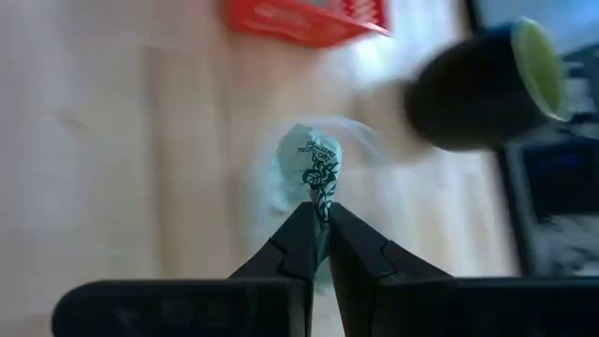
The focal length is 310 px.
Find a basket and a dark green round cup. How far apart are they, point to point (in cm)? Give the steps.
Basket: at (311, 22), depth ≈ 19.9 cm
Dark green round cup: at (485, 94), depth ≈ 23.2 cm
Difference in the image plane ≈ 14.0 cm
Depth difference = 23.2 − 19.9 = 3.3 cm
Straight-line distance = √(difference in the image plane² + depth difference²) = √(14.0² + 3.3²) = 14.4 cm
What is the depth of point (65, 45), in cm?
15.5
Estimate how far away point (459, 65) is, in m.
0.25
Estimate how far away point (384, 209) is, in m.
0.26
